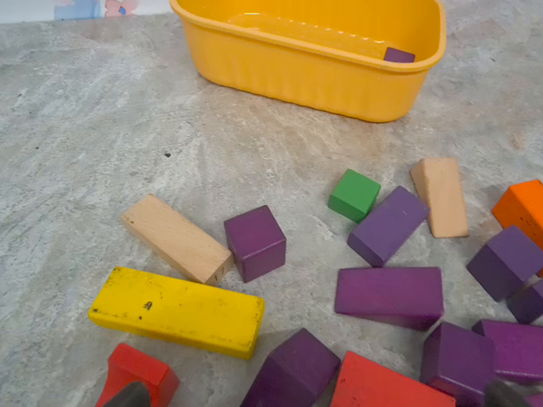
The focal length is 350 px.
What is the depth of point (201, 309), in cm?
19.2
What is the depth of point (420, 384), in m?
0.179
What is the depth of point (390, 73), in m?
0.276
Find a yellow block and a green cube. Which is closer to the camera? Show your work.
Yellow block: at (189, 313), depth ≈ 19.0 cm
Green cube: at (354, 196), depth ≈ 25.2 cm
Depths: 19.0 < 25.2
Closer to the camera: yellow block
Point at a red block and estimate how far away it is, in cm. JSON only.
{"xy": [131, 365], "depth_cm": 16.0}
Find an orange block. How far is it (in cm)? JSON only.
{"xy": [388, 405], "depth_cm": 17.3}
